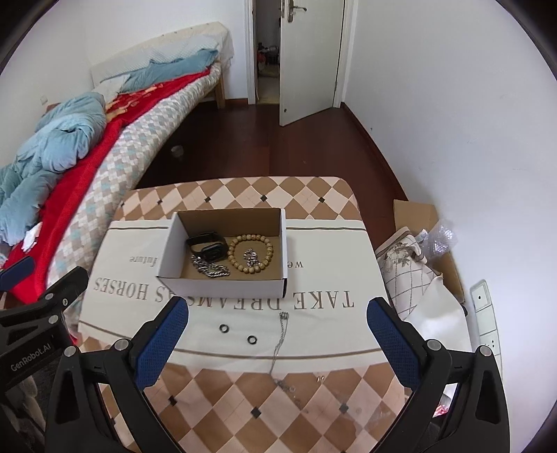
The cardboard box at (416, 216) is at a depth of 71.0 cm.
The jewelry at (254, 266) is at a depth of 34.6 cm.
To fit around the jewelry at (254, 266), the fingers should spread 7.6 cm.
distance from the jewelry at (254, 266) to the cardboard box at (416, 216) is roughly 70.1 cm
